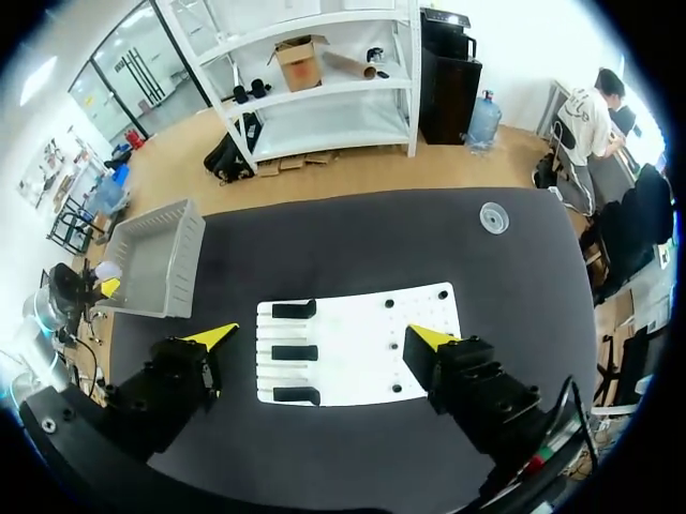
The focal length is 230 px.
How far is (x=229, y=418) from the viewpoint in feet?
0.870

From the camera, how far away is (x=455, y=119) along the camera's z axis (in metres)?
1.172

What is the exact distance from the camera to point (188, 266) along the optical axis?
1.213 feet

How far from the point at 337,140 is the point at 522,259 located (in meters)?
1.329

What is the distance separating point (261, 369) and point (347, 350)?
0.435 ft

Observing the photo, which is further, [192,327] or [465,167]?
[465,167]

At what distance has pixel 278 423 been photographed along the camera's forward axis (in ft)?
0.842

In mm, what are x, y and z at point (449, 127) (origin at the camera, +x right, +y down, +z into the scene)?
(835, -854, 1255)

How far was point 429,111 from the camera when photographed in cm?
123.6

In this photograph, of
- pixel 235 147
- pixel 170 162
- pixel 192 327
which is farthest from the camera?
pixel 170 162

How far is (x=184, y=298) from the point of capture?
1.139 feet

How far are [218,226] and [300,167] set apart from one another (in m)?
1.187

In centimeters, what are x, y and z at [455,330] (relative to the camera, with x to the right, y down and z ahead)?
(17.6, 11.3, 27.1)

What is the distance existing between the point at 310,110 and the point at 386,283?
1.735 m

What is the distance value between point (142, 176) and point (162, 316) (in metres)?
3.108

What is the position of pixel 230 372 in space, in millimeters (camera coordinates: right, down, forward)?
(-159, 197, 301)

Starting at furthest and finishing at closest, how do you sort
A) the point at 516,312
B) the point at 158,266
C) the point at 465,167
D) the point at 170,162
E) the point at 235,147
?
1. the point at 170,162
2. the point at 235,147
3. the point at 465,167
4. the point at 158,266
5. the point at 516,312

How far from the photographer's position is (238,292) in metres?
0.362

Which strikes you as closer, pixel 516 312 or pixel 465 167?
pixel 516 312

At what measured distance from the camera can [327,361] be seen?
0.934ft

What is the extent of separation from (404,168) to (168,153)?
276.0 cm

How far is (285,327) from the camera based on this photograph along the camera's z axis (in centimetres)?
31.6

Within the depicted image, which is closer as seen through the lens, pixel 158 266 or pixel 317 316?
pixel 317 316
